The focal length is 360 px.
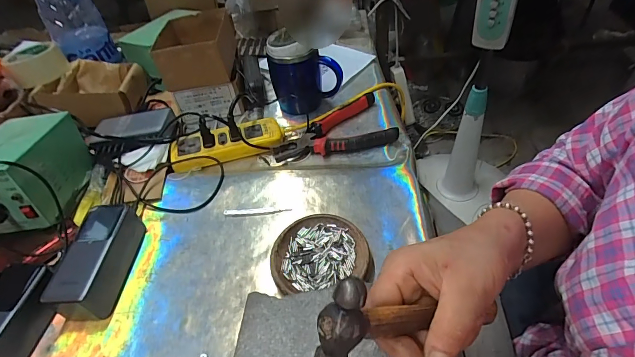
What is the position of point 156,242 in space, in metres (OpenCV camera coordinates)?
(-0.211, 0.083, 0.477)

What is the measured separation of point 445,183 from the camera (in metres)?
1.034

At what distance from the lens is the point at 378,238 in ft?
1.449

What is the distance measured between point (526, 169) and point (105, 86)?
69.9cm

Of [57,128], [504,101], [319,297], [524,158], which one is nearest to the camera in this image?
[319,297]

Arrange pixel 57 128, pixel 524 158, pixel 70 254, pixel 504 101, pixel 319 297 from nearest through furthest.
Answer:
pixel 319 297
pixel 70 254
pixel 57 128
pixel 524 158
pixel 504 101

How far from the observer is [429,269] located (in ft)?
0.798

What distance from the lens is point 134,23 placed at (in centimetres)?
183.4

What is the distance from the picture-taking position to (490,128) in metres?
1.374

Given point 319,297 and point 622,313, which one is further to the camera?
point 319,297

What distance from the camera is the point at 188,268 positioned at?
44.0 centimetres

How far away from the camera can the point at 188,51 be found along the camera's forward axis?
0.553m

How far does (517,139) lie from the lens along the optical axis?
1.243 metres

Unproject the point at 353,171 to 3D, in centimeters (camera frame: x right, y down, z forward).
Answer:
(5.2, -0.9, 52.5)

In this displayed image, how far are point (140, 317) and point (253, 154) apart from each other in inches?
10.77

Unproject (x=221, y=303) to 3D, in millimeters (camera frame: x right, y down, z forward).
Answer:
(-107, 140, 408)

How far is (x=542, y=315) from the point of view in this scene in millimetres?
427

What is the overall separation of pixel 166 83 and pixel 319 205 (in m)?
0.340

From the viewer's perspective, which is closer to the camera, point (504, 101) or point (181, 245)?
point (181, 245)

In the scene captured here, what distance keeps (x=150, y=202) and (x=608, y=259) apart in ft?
1.665

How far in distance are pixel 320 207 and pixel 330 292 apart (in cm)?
15.8

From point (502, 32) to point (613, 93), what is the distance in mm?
924

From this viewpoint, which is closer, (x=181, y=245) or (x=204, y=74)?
(x=181, y=245)
